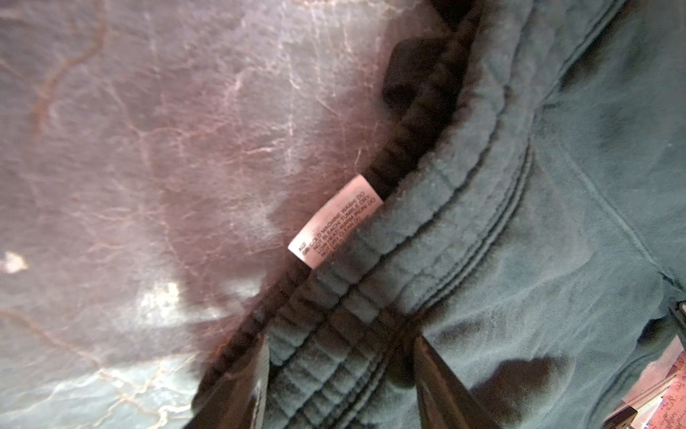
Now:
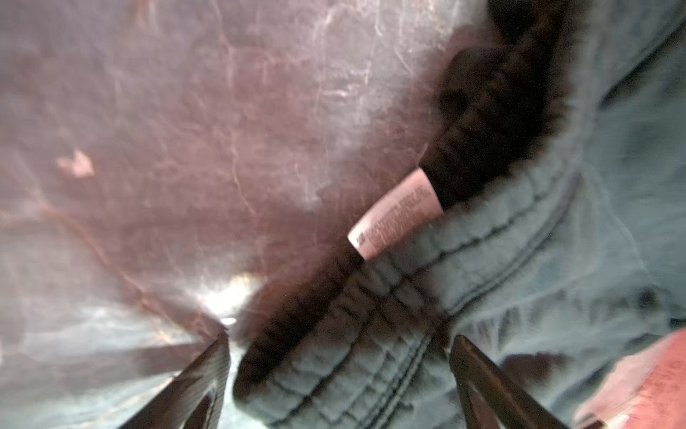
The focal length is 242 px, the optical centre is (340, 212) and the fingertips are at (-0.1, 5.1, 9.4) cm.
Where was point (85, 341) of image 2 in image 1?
[50, 413]
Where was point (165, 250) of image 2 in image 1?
[114, 322]
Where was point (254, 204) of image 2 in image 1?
[195, 266]
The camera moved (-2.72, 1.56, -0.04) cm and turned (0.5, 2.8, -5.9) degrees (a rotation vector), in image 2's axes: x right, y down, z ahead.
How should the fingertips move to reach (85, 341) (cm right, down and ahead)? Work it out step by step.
Match in image 1: (50, 413)
Lens distortion: small
Without the rotation = (50, 413) rotated by (-0.5, -2.8, 5.9) degrees = (-4, 396)
Shift in x = -4 - 85 = -89 px
Pixels from centre = -4 - 340 = -344 px
Depth = (focal length * move right - pixels from centre * move ahead) / shift = (242 * (-2.72) - (-344) * (-0.04)) / (-89) = (-658.24 - 13.76) / (-89) = -672 / (-89) = 7.6 cm
Right of the camera ~ -8.1 cm
Down from the camera ~ 3.8 cm
Offset = (right, down, depth) - fingertips = (-8.1, 3.8, 7.6) - (-0.1, 5.1, 9.4) = (-8.0, -1.3, -1.8) cm
Between the fingers? no
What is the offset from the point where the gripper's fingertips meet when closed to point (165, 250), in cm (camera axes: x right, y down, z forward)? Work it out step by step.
Match in image 1: (114, 322)
Lens distortion: small
Without the rotation = (114, 322) rotated by (-0.5, -2.8, 5.9) degrees = (79, 304)
Shift in x = 79 - 165 = -86 px
Pixels from centre = 79 - 340 = -261 px
Depth = (focal length * move right - pixels from centre * move ahead) / shift = (242 * (-2.72) - (-261) * (-0.04)) / (-86) = (-658.24 - 10.44) / (-86) = -668.68 / (-86) = 7.8 cm
Right of the camera = (x - centre x) * depth / focal length = (165 - 340) * 7.8 / 242 = -5.6 cm
Down from the camera = (y - centre y) * depth / focal length = (250 - 212) * 7.8 / 242 = 1.2 cm
Offset = (right, down, depth) - fingertips = (-5.6, 1.2, 7.8) - (-0.1, 5.1, 9.4) = (-5.5, -3.9, -1.6) cm
Between the fingers? no
